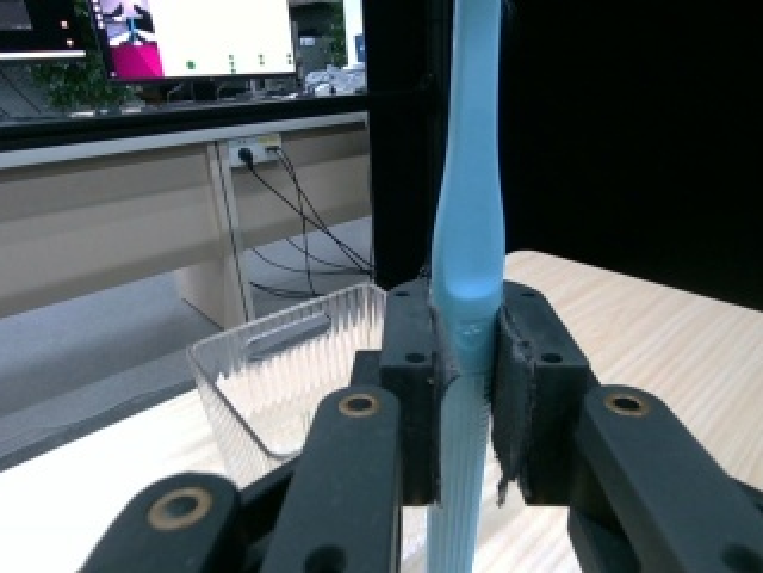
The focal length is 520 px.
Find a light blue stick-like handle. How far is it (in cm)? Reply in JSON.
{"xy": [466, 261], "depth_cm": 8.7}
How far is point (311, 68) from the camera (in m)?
1.98
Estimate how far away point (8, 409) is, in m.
1.50
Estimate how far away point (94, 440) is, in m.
0.36
